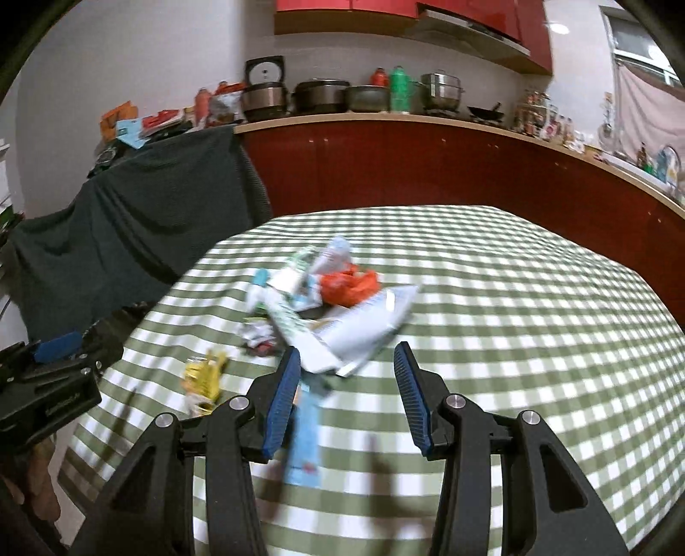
[request] does the point at x=329, y=423 sit further than 200 millimetres away from the lens
[reply] No.
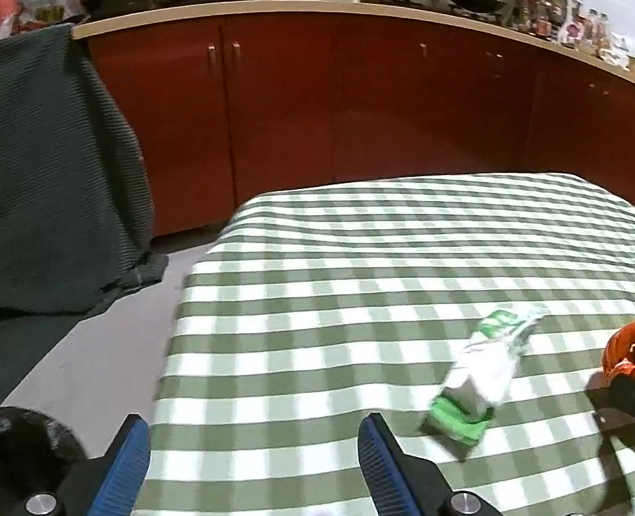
[request] does the point at x=551, y=121 sit further than 3000 millimetres away from the lens
[reply] No.
